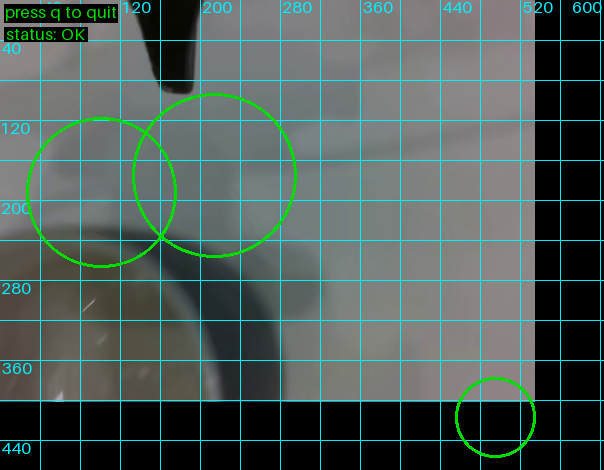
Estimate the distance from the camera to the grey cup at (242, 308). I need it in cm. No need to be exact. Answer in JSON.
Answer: {"answer_cm": 20}
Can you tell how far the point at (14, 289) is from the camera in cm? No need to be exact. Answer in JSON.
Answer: {"answer_cm": 21}
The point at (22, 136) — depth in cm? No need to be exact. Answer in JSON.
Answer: {"answer_cm": 23}
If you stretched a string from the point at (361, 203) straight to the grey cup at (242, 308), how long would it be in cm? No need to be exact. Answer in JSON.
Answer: {"answer_cm": 6}
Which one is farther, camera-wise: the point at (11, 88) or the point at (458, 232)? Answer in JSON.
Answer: {"answer": "point at (11, 88)"}
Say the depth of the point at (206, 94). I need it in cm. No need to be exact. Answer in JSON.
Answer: {"answer_cm": 22}
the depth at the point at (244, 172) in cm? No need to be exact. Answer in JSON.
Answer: {"answer_cm": 21}
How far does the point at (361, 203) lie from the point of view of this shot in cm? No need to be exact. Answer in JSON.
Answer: {"answer_cm": 20}
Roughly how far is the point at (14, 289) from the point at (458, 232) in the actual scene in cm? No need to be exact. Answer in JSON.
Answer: {"answer_cm": 18}
